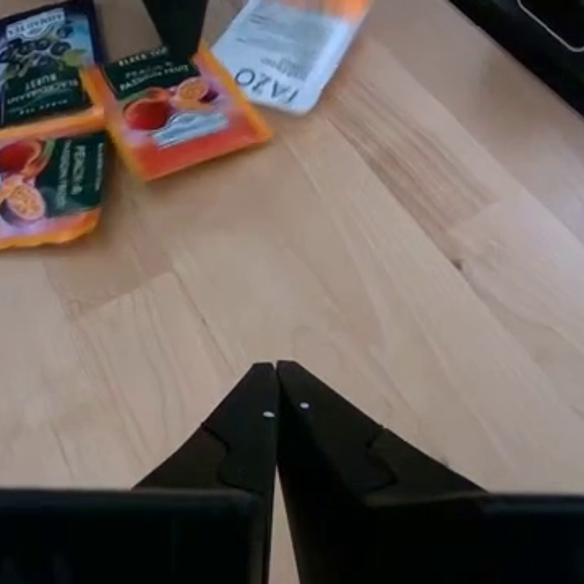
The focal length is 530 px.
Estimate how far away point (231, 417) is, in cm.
7.7
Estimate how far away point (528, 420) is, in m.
0.174
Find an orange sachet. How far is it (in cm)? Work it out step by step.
Position in the image: (184, 120)
Edge pixels: (107, 128), (234, 85)
Span in the image = √((234 - 107)² + (128 - 85)²) = 134 px
True span ≈ 6.2 cm
Depth = focal length · true span / span in the image = 530 · 6.2 / 134 = 24.5 cm
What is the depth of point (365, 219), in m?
0.211
